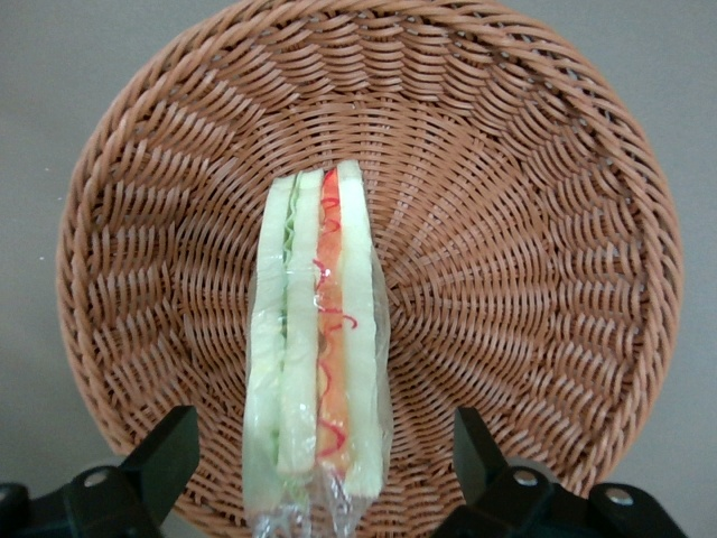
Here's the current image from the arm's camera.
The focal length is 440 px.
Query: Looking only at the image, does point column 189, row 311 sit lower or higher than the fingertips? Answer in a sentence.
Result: In the image, point column 189, row 311 appears higher than the fingertips.
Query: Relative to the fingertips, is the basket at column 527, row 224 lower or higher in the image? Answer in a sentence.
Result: The basket at column 527, row 224 is higher in the image.
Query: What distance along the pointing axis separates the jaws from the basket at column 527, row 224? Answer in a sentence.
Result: Ignoring sideways offset, the basket at column 527, row 224 is ahead of the fingertips along the gripper's axis by 8.2 centimetres.
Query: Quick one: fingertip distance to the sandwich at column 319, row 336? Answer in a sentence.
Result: Right now, the sandwich at column 319, row 336 is 2.9 centimetres from the gripper tips.
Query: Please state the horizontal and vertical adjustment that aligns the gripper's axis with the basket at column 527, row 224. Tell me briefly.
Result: Move 10.2 centimetres right and 6.7 centimetres up.
